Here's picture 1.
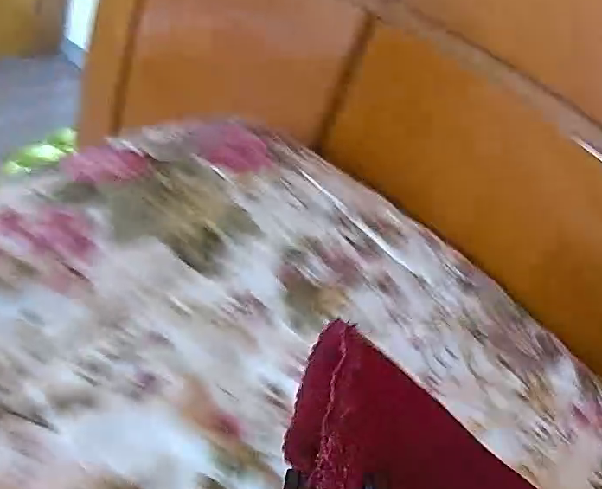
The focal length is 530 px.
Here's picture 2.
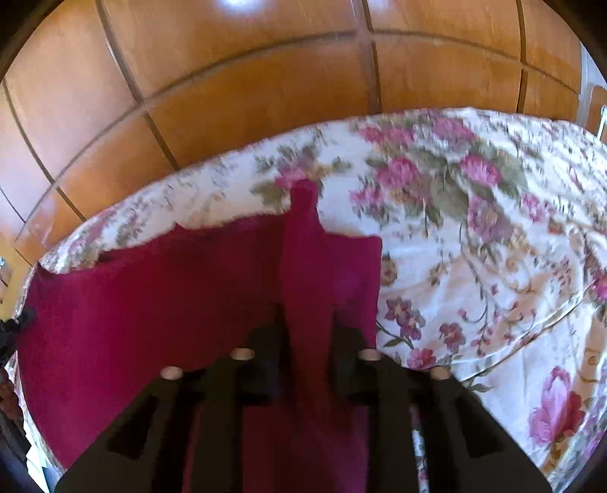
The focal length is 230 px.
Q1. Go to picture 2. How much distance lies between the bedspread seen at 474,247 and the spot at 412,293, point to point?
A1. around 73 mm

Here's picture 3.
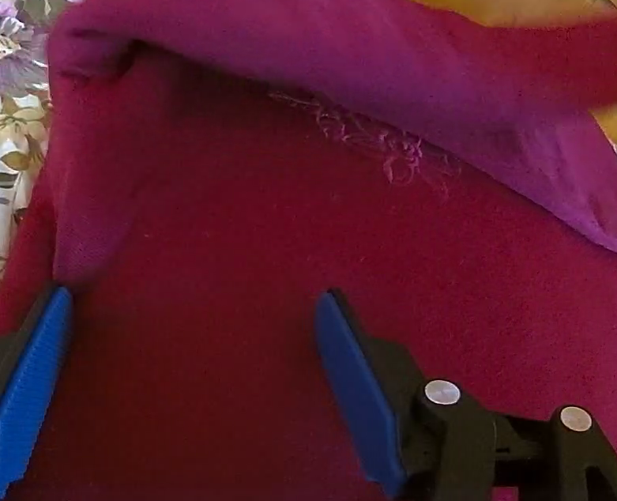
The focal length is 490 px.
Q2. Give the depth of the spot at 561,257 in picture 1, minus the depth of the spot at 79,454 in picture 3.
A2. 305 mm

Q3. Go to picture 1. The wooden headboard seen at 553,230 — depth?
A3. around 394 mm

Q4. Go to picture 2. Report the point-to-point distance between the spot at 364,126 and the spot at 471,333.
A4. around 270 mm

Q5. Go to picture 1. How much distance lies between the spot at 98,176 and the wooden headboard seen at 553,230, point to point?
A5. around 333 mm

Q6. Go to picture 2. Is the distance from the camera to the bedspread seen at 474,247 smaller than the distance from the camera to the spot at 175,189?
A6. yes

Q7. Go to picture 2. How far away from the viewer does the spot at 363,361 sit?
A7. around 73 mm

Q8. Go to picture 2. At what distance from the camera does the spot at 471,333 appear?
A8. around 111 mm

